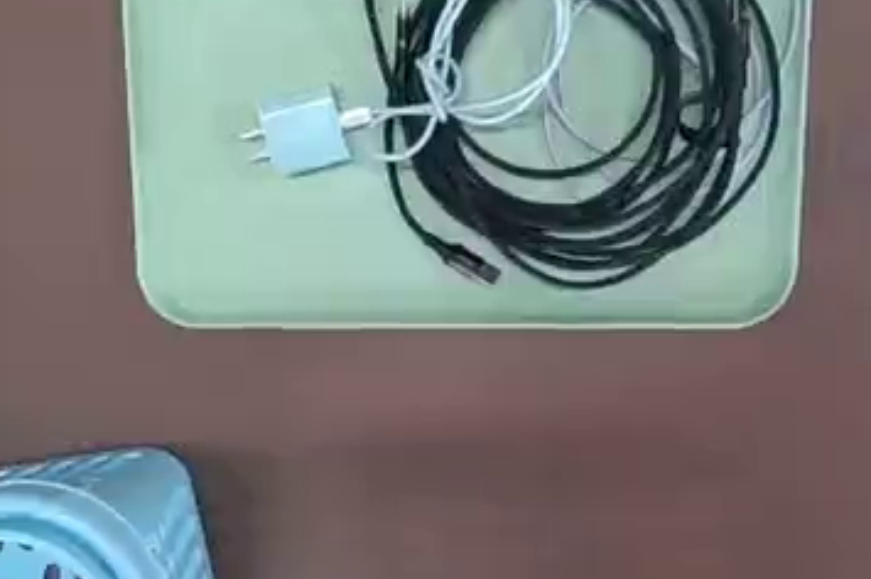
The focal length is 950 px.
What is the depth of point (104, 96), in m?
0.541
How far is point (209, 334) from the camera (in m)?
0.564
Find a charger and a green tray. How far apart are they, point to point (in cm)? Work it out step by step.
Charger: pixel (303, 131), depth ~ 53.9 cm
Green tray: pixel (219, 77), depth ~ 53.7 cm
Offset in the image plane ~ 5.6 cm
Depth offset = 53.9 - 53.7 = 0.2 cm
Straight-line distance = sqrt(offset in the image plane**2 + depth offset**2) = sqrt(5.6**2 + 0.2**2) = 5.6 cm
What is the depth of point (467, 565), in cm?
58.5
